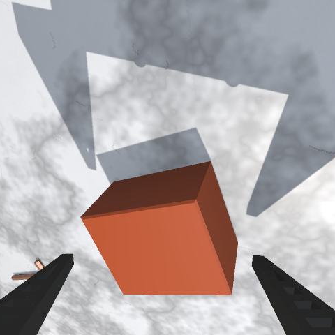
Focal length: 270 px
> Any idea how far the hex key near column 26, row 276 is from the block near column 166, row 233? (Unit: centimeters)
about 16.9 cm
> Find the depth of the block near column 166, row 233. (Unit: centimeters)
about 11.1 cm
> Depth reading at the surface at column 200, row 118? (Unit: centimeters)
about 12.1 cm
